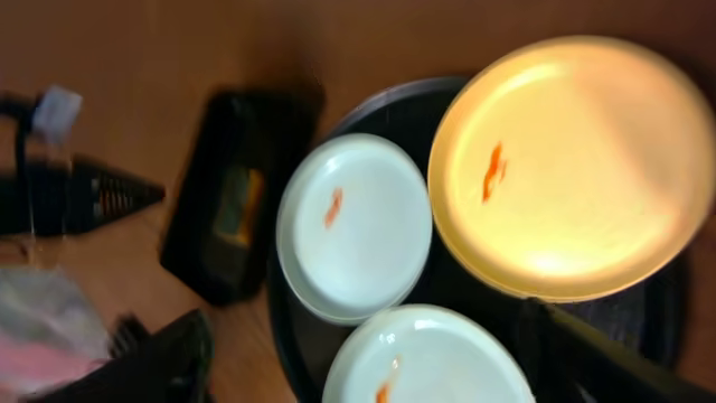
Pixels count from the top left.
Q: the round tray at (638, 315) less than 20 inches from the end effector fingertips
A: yes
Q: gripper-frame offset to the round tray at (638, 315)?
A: right 7.6 inches, down 4.0 inches, forward 4.7 inches
